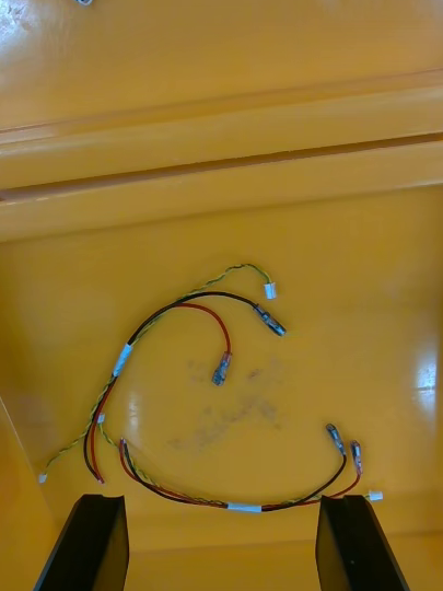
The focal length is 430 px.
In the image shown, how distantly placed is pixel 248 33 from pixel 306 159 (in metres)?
0.080

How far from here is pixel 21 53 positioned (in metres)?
0.191

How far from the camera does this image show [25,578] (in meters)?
0.279

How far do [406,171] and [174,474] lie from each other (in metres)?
0.241

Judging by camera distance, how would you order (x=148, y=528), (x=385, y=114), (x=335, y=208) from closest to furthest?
(x=385, y=114) → (x=335, y=208) → (x=148, y=528)

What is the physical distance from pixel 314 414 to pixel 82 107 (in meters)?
0.214

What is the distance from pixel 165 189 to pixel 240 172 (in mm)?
27

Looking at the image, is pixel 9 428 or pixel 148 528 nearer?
pixel 9 428

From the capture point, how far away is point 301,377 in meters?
0.258

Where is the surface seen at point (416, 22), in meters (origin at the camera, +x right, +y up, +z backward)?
(0.084, 0.117, -0.183)

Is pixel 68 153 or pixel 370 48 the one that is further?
pixel 370 48

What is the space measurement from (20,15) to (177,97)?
0.074 m

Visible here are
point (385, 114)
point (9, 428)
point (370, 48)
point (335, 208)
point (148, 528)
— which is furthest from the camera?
point (148, 528)

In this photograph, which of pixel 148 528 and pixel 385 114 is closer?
pixel 385 114

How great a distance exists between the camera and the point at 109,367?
0.258m

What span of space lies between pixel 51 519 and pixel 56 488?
0.104 feet

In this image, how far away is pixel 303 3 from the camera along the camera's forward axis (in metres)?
0.181

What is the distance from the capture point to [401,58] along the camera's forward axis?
7.44 inches

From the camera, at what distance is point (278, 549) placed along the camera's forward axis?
317 mm

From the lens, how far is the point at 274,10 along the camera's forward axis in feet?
0.597

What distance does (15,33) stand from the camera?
188mm

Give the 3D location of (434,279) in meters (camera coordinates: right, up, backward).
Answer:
(0.115, 0.009, -0.232)

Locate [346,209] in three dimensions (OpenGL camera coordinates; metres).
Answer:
(0.063, 0.043, -0.217)
